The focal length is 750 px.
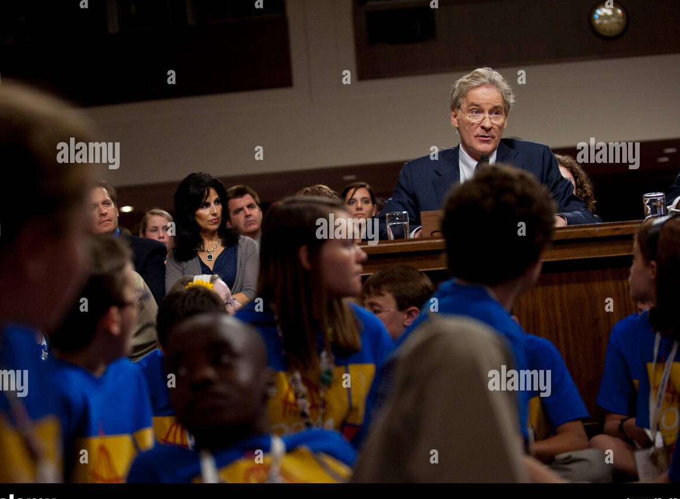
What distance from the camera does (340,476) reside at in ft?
3.63

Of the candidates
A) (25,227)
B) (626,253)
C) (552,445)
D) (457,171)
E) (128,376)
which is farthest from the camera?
(457,171)

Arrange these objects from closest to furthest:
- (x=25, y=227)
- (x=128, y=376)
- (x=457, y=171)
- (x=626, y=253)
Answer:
(x=25, y=227)
(x=128, y=376)
(x=626, y=253)
(x=457, y=171)

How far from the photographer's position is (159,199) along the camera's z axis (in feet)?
23.7

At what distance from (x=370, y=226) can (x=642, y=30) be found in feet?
14.9

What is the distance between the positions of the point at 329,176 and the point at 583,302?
14.7 feet

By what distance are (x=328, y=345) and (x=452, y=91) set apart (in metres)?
1.78

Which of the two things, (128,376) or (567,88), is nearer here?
(128,376)

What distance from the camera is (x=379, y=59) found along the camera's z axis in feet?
21.4

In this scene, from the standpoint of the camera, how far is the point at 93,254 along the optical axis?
1598 millimetres

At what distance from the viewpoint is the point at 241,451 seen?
1.11 meters

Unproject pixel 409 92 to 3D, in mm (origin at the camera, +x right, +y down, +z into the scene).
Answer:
(600, -1357, 6516)

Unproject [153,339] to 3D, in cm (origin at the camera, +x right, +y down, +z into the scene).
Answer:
(-65, 31, 263)

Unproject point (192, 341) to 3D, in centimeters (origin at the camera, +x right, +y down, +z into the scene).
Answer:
(-22, 14, 115)

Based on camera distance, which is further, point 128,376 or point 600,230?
point 600,230

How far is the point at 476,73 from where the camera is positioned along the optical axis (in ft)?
10.2

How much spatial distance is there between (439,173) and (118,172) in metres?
4.23

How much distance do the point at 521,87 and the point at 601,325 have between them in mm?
4224

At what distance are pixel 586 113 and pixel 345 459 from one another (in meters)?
5.87

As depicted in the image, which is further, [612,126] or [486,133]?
[612,126]

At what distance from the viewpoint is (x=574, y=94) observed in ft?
21.1

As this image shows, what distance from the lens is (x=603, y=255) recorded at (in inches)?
102

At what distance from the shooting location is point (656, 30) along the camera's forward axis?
20.9ft
